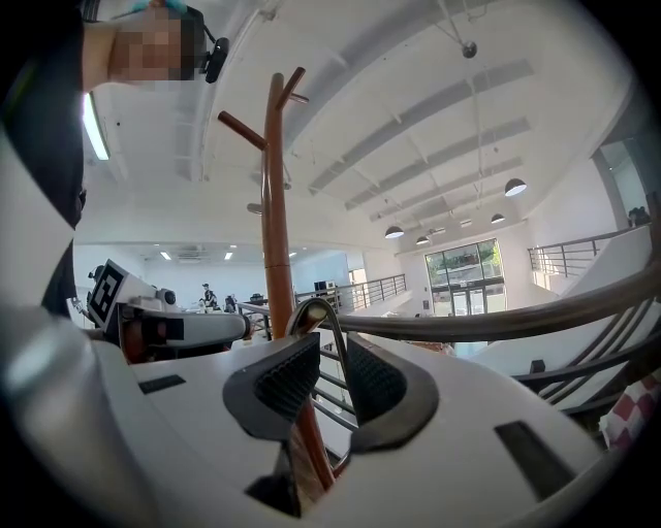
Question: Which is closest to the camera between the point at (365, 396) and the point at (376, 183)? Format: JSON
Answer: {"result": "point at (365, 396)"}

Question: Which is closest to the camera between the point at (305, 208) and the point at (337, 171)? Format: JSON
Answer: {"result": "point at (337, 171)"}

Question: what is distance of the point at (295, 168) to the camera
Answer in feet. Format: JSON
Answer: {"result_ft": 9.8}

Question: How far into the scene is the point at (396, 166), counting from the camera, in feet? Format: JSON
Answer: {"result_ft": 10.8}

